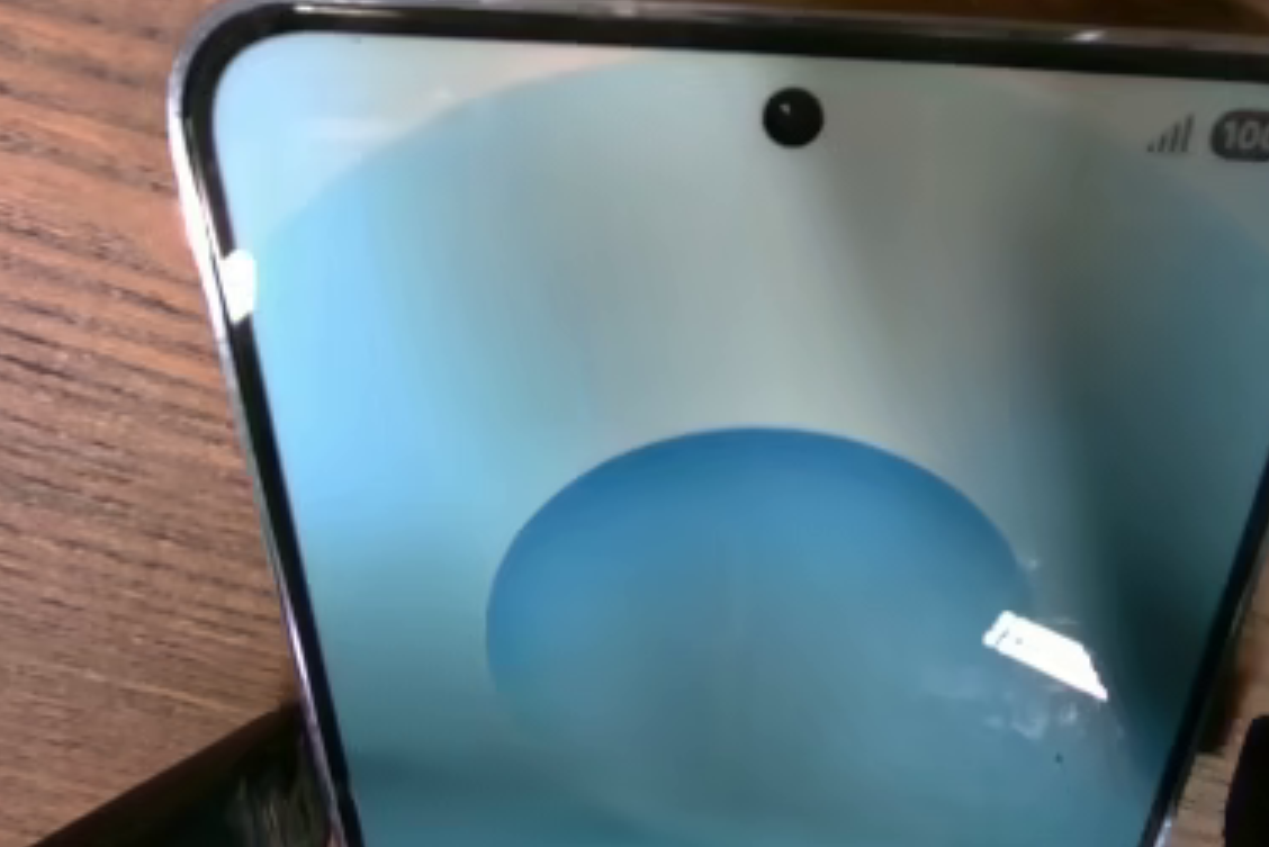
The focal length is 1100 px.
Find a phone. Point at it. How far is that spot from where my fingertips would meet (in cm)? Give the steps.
Where the fingertips would meet: pixel (783, 771), depth ≈ 9.5 cm
Phone: pixel (781, 329), depth ≈ 7.0 cm
Forward = object depth - fingertip depth = 7.0 - 9.5 = -2.5 cm
Right of the fingertips ≈ 0.0 cm
Down from the fingertips ≈ -3.7 cm
Total distance = sqrt(forward^2 + right^2 + down^2) = sqrt((-2.5)^2 + 0.0^2 + (-3.7)^2) = 4.5 cm
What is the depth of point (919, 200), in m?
0.066
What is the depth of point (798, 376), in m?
0.072
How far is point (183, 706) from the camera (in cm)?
9.5
